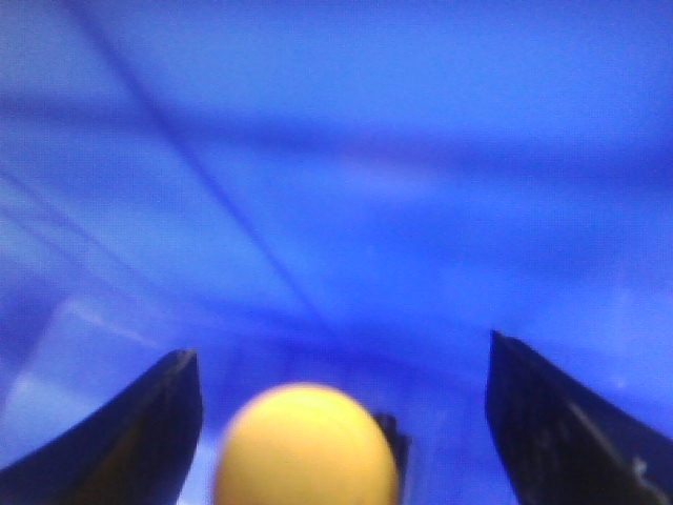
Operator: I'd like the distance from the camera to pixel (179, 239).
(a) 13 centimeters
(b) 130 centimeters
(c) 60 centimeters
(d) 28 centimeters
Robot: (a) 13 centimeters
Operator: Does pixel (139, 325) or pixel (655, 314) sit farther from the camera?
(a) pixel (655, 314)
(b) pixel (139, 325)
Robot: (b) pixel (139, 325)
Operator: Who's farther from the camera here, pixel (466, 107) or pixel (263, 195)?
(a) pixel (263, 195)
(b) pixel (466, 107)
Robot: (a) pixel (263, 195)
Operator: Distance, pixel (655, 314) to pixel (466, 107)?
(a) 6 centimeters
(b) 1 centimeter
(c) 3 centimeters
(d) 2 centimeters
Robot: (a) 6 centimeters
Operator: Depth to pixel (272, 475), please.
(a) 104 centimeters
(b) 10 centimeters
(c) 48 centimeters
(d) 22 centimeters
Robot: (b) 10 centimeters
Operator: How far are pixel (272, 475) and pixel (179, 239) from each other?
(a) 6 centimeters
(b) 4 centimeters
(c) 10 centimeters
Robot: (a) 6 centimeters
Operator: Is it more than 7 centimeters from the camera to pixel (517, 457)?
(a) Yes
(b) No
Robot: (a) Yes
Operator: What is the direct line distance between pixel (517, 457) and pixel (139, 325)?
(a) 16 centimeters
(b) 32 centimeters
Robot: (a) 16 centimeters
